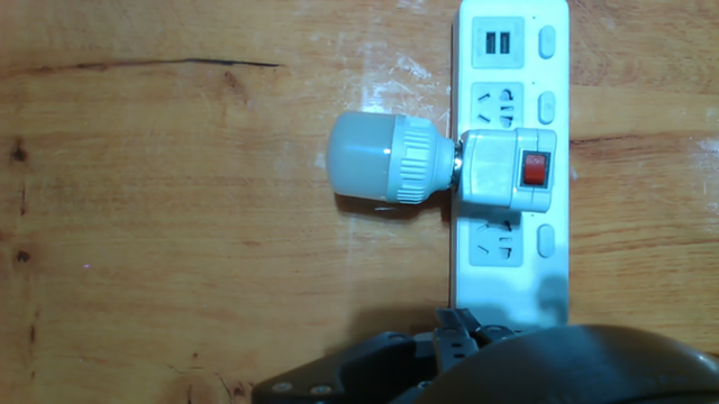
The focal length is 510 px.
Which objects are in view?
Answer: A light bulb, a bulb holder with a red switch, a white power strip and part of a dark gripper are in view.
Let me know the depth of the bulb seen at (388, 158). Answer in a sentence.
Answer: The bulb seen at (388, 158) sits about 26.6 centimetres away.
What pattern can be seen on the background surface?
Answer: Wood grain with dark cracks and knots
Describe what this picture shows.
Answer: A light bulb in a switched holder is plugged into a white power strip on a wooden surface, with a dark gripper at the bottom edge.
